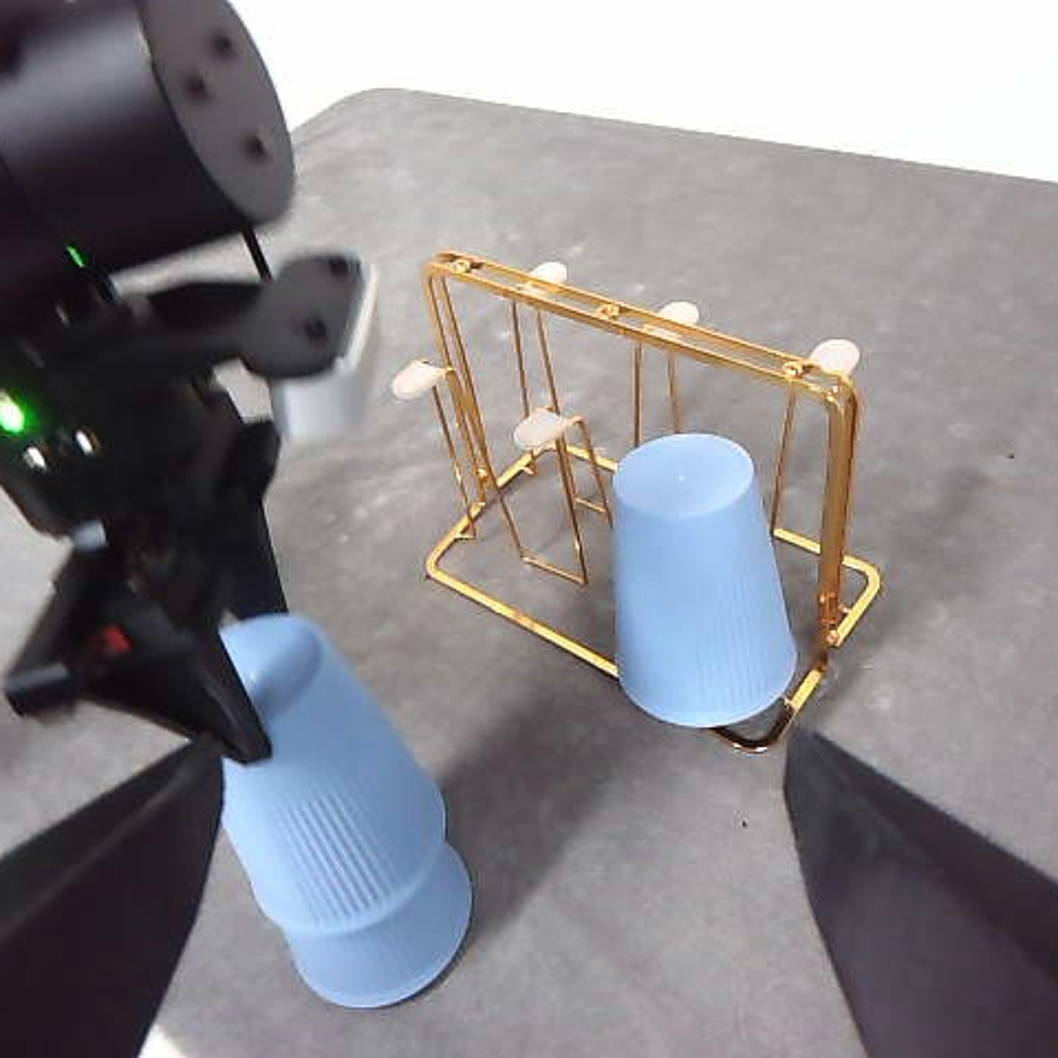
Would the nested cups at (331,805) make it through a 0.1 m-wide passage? yep
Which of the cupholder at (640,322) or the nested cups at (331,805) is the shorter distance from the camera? nested cups
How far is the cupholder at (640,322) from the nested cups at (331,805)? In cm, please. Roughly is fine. 24
